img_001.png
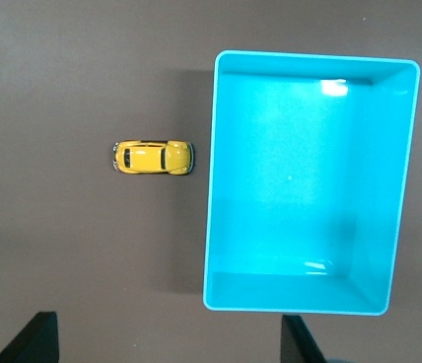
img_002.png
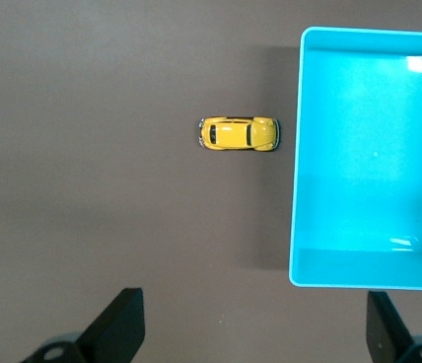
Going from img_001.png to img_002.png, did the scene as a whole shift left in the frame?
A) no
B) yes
A)
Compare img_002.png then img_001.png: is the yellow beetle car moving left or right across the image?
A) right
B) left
B)
